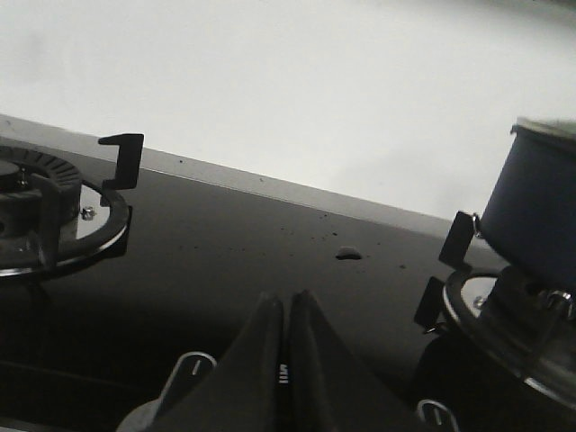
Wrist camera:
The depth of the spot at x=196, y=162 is 0.558 m.
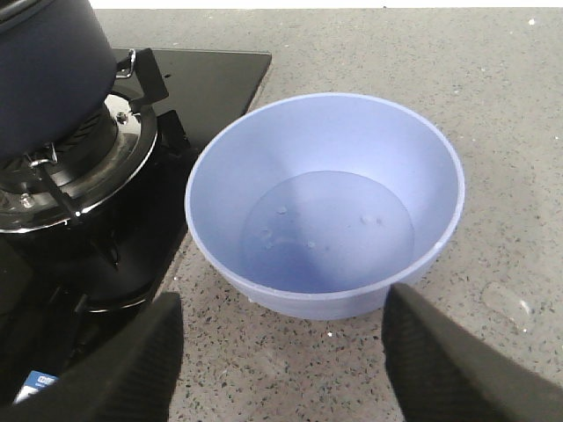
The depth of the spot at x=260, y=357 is 0.248 m.
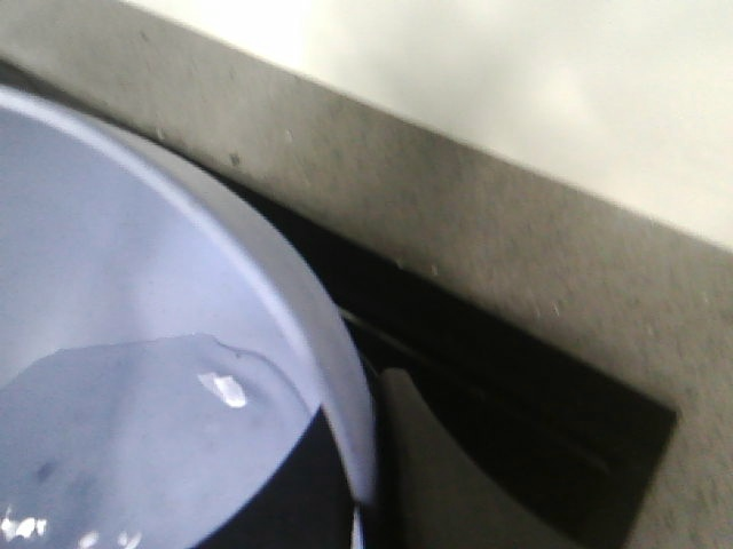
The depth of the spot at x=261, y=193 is 0.422 m.
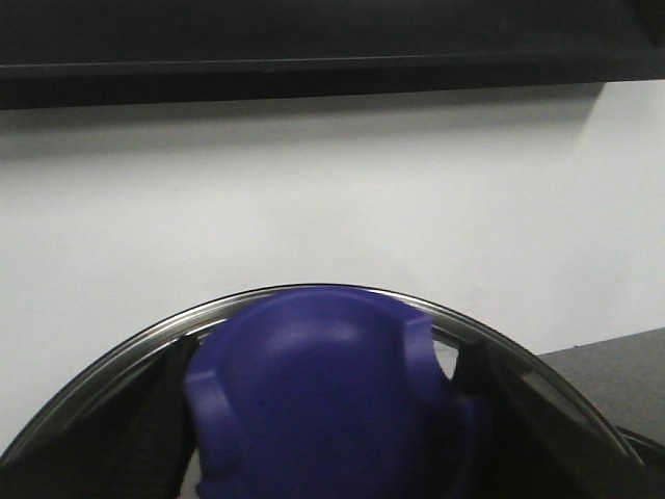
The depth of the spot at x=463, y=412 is 0.098 m.
